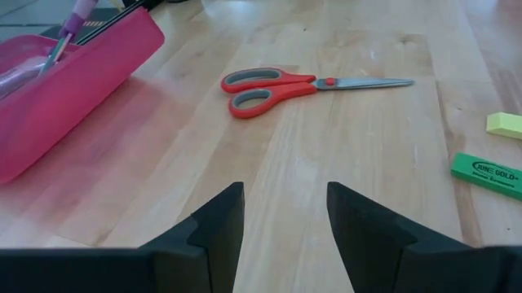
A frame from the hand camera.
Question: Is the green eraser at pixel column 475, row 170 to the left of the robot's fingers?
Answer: nope

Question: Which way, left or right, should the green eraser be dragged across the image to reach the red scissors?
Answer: left

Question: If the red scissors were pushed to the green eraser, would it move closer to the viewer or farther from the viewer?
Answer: closer

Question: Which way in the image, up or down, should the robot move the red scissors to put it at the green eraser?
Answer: down

